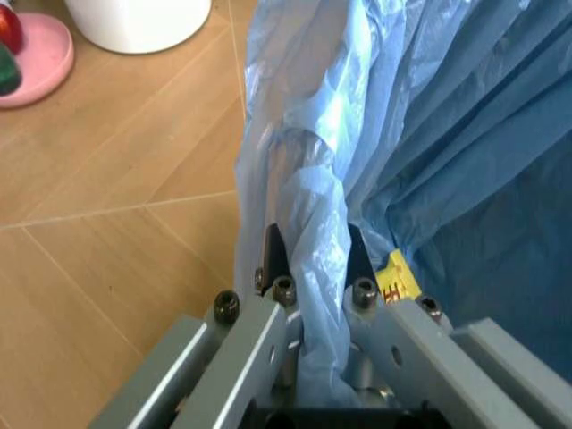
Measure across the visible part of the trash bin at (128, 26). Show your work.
True size ≈ 27.1 cm
Edges: (78, 26), (199, 26)
Apparent size = 199 − 78 = 121 px
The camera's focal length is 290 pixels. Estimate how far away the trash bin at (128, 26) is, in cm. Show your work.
Depth = focal length × true size / apparent size = 290 × 27.1 / 121 = 65.0 cm
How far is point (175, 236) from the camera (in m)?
0.52
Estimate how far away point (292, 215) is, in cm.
9.1
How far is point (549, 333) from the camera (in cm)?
20.1
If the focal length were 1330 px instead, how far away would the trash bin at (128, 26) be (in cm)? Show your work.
Depth = focal length × true size / apparent size = 1330 × 27.1 / 121 = 297.9 cm
